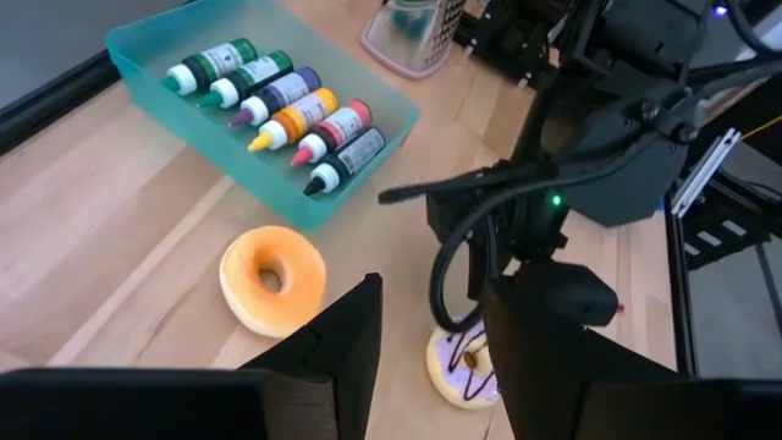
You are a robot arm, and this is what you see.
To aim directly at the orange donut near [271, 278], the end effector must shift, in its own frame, down.
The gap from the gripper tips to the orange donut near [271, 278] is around 10.3 inches.
